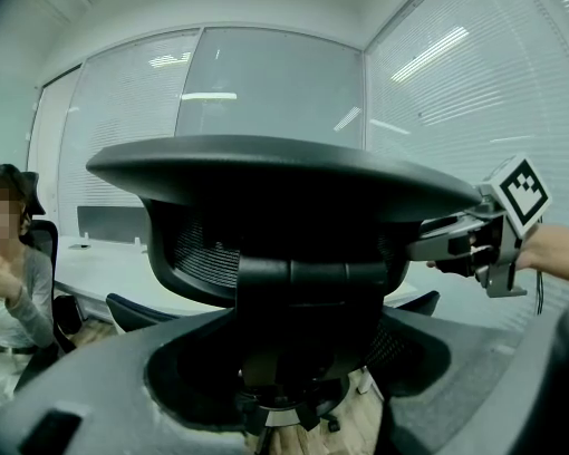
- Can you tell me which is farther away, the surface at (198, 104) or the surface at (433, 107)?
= surface at (198, 104)
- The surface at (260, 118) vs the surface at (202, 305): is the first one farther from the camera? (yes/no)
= yes
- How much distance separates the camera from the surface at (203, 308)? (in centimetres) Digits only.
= 47.6
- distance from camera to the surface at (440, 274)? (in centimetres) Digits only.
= 49.5
